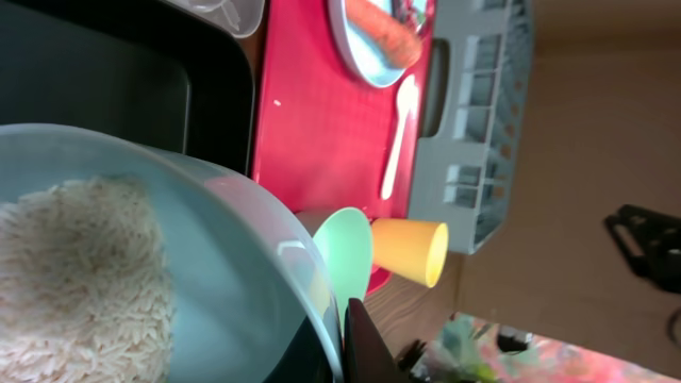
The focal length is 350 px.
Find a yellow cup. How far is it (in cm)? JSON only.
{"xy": [410, 240], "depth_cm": 38.2}
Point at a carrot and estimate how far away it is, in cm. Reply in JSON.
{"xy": [398, 42], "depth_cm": 33.1}
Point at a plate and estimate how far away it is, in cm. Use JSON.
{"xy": [365, 59], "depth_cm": 34.3}
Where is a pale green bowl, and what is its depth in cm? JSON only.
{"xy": [338, 229], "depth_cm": 31.3}
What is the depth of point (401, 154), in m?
0.464
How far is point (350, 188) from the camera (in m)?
0.368
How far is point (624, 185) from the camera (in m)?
0.845
